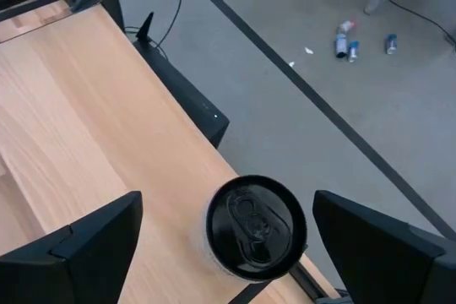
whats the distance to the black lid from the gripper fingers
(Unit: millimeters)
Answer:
44
